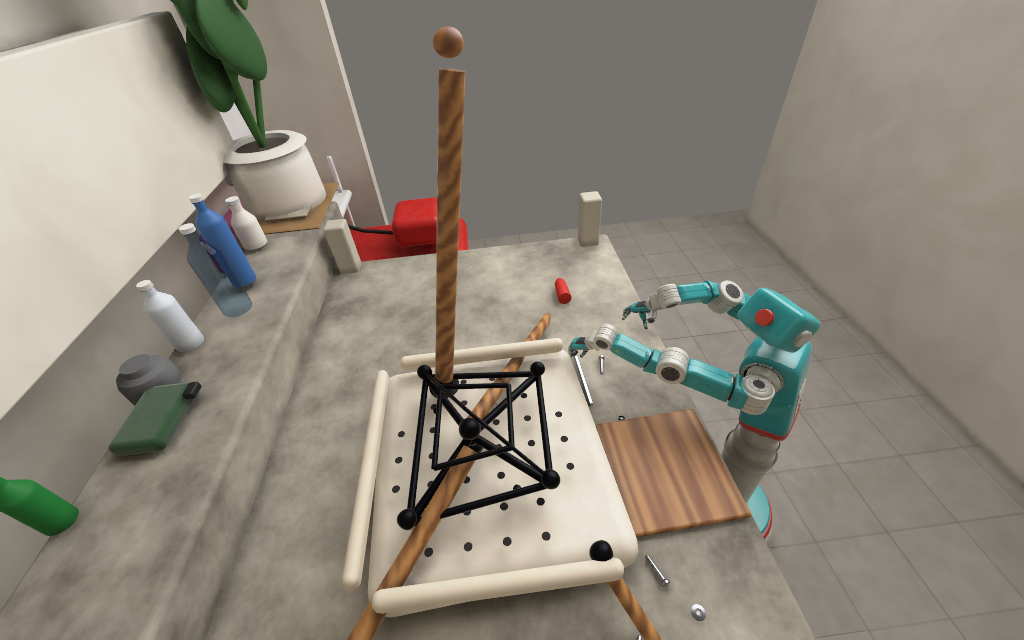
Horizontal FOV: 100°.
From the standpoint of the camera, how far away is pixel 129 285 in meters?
1.772

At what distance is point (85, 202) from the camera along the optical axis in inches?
49.44

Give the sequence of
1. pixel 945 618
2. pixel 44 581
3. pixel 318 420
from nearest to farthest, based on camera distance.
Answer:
pixel 44 581
pixel 318 420
pixel 945 618

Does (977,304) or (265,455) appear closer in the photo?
(265,455)

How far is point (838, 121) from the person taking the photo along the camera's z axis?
8.466 ft

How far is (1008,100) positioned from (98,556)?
3.344 metres

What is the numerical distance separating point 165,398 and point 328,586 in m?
0.715

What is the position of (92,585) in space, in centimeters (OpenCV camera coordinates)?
(-89.7, 56.8, 93.0)

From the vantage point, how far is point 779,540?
1.767 meters

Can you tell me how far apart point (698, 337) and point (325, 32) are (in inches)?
108.46

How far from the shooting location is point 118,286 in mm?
1333

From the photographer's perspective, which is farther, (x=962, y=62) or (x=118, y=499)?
(x=962, y=62)

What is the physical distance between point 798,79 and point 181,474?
12.437ft

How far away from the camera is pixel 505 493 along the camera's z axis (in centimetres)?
100.4

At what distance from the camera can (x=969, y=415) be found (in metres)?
2.042

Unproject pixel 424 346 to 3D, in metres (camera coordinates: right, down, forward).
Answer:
(-0.335, 0.101, 1.663)

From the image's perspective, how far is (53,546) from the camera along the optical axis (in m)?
0.998

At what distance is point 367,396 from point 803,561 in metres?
1.789

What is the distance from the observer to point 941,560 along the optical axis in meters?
1.677

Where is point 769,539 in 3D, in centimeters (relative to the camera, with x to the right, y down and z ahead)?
(99.5, 84.9, 168.1)

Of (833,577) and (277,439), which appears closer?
(277,439)

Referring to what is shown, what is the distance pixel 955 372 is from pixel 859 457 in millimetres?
651

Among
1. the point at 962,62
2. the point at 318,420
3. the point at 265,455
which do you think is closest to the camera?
the point at 265,455
